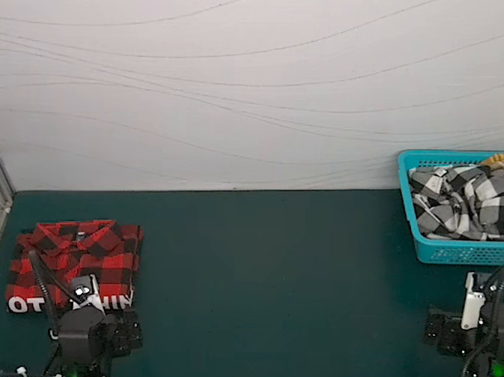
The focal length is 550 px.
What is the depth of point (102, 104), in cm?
109.6
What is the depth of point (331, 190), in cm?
127.4
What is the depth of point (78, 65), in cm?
103.3
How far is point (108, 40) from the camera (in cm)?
99.9
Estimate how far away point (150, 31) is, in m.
0.982
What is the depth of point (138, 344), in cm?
90.7
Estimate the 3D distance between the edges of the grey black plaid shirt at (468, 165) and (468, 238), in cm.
15.6
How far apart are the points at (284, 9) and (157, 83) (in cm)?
28.6
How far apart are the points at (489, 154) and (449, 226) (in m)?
0.212
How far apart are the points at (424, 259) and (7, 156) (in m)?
0.913
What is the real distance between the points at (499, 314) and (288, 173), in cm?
62.5
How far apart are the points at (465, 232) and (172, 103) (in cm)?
63.5
